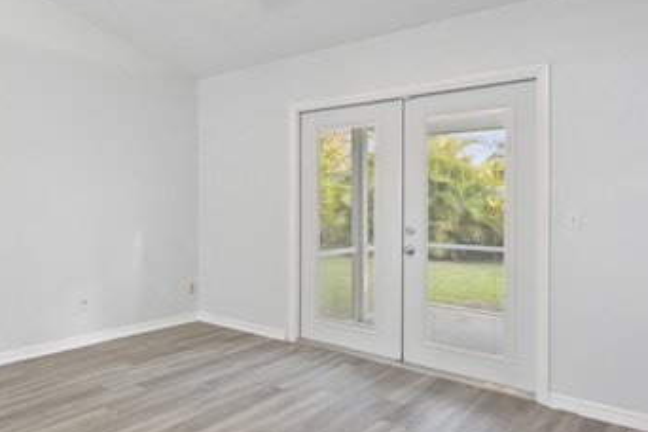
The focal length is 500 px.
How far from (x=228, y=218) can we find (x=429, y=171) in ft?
6.90

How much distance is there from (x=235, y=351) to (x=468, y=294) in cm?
192

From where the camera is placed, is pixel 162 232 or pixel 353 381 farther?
pixel 162 232

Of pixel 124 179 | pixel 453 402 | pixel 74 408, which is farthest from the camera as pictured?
pixel 124 179

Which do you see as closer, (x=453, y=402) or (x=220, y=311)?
(x=453, y=402)

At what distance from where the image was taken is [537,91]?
3619mm

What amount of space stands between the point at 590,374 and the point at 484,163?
148 cm

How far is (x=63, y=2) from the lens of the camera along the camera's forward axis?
3863mm

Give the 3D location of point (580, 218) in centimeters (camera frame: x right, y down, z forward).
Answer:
(152, 1, 349)

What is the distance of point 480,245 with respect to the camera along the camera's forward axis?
12.8 ft

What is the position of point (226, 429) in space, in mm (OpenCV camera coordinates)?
(-576, 1219, 2823)

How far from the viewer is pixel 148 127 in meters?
4.75

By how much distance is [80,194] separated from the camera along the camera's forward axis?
13.6ft

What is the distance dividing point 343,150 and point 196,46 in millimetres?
1665

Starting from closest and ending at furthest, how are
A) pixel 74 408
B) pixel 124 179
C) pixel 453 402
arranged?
pixel 74 408 → pixel 453 402 → pixel 124 179

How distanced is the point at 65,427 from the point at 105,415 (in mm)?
245

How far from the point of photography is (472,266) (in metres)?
3.93

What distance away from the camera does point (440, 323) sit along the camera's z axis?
408 centimetres

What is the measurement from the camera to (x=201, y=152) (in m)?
5.29

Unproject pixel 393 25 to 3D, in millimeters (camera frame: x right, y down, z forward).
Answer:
(485, -1469, 4037)

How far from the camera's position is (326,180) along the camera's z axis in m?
4.62

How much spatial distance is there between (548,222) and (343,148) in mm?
1677

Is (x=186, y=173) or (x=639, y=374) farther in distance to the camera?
(x=186, y=173)
